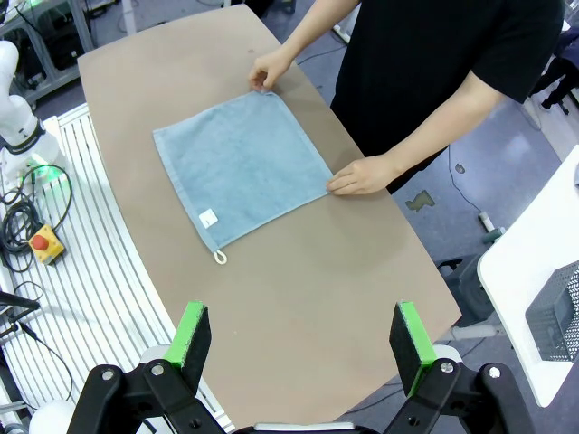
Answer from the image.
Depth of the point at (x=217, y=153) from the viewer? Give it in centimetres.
roughly 75.0cm

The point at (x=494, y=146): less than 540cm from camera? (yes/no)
yes

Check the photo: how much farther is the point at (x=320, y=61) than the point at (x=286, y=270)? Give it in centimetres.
roughly 145.3cm

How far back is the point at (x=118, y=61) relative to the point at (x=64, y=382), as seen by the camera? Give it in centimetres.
roughly 16.4cm

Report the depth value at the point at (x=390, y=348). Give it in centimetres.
roughly 67.8cm

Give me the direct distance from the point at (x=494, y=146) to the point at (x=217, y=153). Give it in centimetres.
roughly 243.0cm

